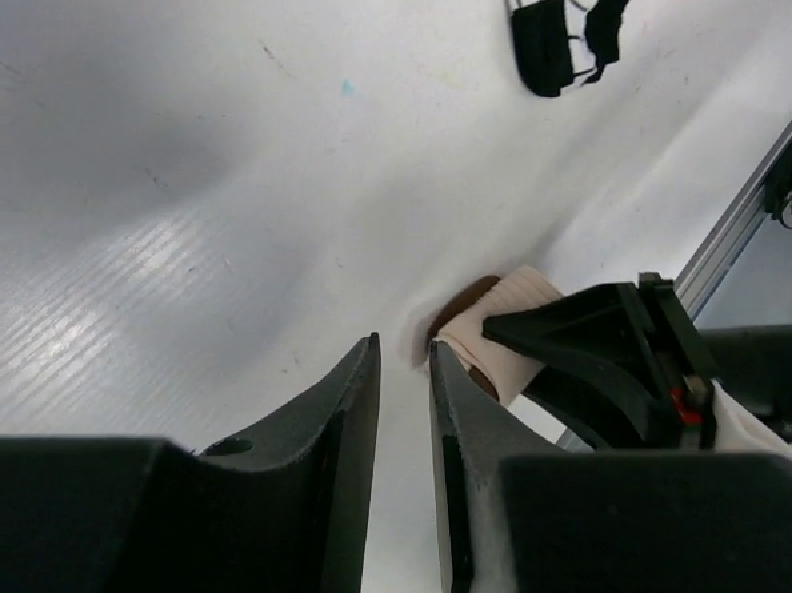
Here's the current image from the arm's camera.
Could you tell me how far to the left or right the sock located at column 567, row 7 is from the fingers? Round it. Right 8 cm
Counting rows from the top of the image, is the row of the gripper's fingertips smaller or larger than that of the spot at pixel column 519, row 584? Smaller
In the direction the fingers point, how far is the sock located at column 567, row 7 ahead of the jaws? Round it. 21 cm
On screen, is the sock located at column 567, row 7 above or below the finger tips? Above
